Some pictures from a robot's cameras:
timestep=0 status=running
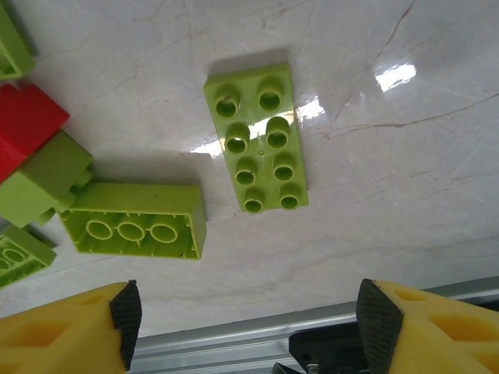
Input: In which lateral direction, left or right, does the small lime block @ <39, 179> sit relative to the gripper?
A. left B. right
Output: A. left
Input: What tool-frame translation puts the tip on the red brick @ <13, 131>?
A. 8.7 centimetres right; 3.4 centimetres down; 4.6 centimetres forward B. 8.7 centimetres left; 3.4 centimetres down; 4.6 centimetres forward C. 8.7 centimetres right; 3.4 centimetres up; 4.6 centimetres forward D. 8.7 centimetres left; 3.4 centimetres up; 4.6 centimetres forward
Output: D. 8.7 centimetres left; 3.4 centimetres up; 4.6 centimetres forward
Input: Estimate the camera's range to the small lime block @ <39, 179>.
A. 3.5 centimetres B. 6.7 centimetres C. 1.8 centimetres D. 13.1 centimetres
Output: D. 13.1 centimetres
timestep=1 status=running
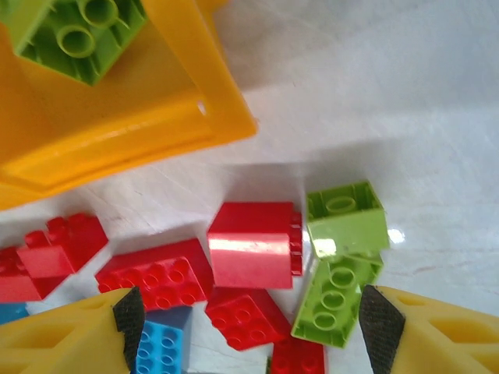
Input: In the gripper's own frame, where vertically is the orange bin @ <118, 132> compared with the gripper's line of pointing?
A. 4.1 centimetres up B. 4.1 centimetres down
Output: A. 4.1 centimetres up
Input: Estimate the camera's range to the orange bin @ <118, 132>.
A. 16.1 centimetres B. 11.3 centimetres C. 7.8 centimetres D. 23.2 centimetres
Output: B. 11.3 centimetres
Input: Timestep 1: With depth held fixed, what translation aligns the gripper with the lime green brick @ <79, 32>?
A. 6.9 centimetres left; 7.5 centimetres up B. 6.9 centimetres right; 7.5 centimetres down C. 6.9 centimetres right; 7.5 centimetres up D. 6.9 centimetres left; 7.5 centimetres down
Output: A. 6.9 centimetres left; 7.5 centimetres up
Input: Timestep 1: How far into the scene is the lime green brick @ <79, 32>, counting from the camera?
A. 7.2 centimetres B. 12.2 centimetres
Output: B. 12.2 centimetres
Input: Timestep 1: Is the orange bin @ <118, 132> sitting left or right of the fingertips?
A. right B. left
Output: B. left
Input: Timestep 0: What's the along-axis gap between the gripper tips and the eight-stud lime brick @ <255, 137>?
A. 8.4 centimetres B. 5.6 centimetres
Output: B. 5.6 centimetres
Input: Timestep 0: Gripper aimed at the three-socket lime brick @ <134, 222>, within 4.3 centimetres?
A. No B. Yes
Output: A. No
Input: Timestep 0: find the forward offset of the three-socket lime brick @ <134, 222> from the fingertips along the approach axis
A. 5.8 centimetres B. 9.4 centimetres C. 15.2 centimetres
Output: A. 5.8 centimetres
